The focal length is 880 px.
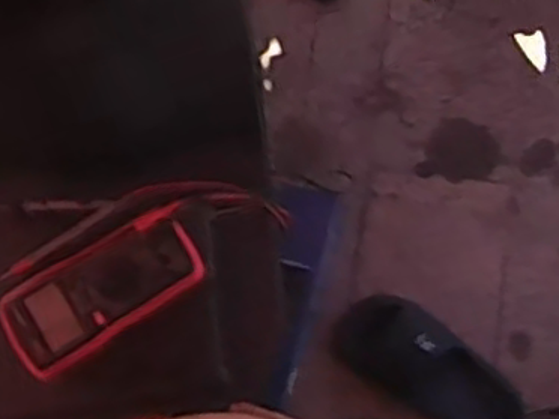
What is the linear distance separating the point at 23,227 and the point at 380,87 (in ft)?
1.689

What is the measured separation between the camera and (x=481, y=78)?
120.3cm

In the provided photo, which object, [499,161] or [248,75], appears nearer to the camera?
[248,75]

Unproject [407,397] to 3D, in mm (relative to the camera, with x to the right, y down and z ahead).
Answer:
(161, 233, 1105)

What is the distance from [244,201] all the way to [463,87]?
17.33 inches

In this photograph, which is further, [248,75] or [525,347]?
[525,347]

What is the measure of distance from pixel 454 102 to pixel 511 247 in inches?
8.45

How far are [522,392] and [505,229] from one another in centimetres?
21.4

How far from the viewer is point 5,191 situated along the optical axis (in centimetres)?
93.8

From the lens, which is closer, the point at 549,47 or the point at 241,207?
the point at 241,207

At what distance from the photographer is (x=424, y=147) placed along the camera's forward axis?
1.187 meters

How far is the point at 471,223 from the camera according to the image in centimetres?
115.5

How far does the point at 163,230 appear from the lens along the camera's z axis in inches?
34.09

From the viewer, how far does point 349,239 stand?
1.151 meters

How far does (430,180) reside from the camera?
46.33 inches

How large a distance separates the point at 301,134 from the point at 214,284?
369 millimetres

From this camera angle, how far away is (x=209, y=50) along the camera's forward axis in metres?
0.846

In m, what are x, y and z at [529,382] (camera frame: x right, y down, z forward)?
(0.327, 0.226, 1.142)

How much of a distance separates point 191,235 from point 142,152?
0.309 ft

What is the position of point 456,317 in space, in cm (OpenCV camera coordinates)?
(23.3, 14.3, 115.7)

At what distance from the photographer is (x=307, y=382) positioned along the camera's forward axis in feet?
3.646
